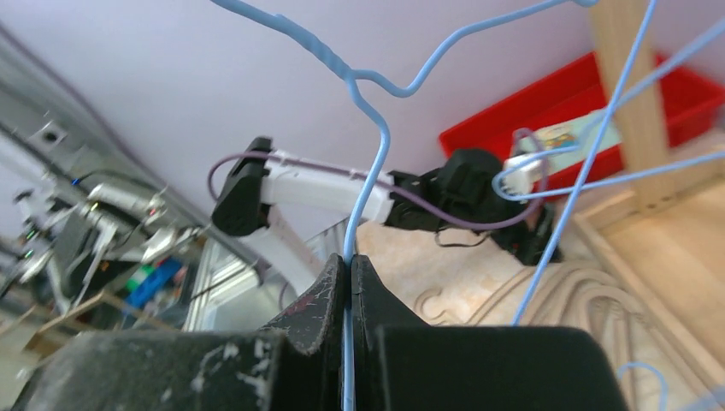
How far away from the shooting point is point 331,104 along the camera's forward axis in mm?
815

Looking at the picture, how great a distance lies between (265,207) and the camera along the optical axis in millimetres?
543

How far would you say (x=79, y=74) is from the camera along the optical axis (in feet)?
2.312

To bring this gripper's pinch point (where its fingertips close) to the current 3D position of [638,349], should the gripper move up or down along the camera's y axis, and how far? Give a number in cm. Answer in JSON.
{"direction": "down", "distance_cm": 17.0}

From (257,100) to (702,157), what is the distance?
790 mm

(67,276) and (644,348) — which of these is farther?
(67,276)

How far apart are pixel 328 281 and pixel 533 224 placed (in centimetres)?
51.2

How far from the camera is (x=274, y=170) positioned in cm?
49.2

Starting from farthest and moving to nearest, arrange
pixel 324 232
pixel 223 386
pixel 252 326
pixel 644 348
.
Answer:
pixel 324 232, pixel 252 326, pixel 644 348, pixel 223 386

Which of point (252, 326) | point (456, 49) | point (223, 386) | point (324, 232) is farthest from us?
point (324, 232)

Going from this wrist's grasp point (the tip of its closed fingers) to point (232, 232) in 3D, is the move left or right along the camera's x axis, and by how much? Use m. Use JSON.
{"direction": "left", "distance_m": 0.186}

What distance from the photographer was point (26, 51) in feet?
2.193

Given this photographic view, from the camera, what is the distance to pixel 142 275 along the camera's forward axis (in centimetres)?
267.7

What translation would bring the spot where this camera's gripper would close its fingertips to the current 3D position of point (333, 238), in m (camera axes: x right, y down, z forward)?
(-0.076, 0.061, 0.845)

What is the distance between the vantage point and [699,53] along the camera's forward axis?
630mm

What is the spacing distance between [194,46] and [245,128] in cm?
18.9

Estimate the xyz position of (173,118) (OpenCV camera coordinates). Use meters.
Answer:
(-0.403, -0.191, 0.785)

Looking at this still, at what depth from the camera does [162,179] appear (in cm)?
87.1

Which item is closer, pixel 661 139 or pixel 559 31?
pixel 661 139

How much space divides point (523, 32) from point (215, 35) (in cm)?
62.9

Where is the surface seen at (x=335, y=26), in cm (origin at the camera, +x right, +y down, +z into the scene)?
(-5.3, -35.4, 71.7)

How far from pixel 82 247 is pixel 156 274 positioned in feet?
6.979

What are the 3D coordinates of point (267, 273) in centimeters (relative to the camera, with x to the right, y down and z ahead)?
(-27.4, 18.7, 105.7)

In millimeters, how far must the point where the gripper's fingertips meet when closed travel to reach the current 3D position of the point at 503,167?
413

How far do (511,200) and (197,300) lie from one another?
1.010 meters

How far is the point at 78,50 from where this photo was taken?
67.9 cm

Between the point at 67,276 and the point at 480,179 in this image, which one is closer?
the point at 480,179
